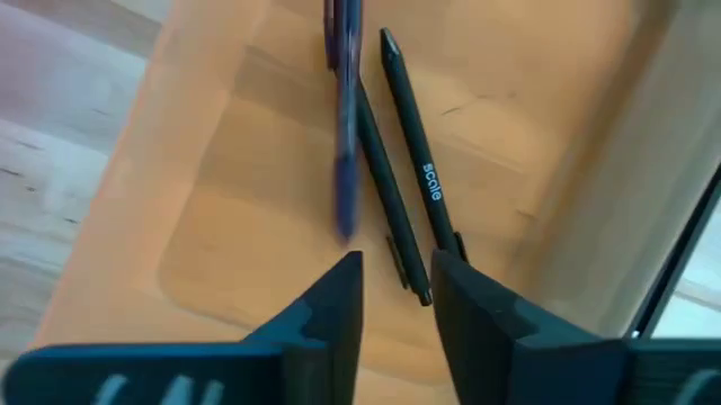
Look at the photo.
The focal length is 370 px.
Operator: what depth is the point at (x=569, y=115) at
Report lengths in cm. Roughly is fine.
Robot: Estimated at 19cm.
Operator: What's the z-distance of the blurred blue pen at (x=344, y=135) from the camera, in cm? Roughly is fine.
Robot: Approximately 17cm.
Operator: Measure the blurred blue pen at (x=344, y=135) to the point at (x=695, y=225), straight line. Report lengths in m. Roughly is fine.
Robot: They're about 0.20m apart.
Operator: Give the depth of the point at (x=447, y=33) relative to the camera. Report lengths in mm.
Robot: Estimated at 175mm.
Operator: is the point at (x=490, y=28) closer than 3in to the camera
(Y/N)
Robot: N
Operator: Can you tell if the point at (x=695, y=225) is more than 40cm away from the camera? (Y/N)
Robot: N
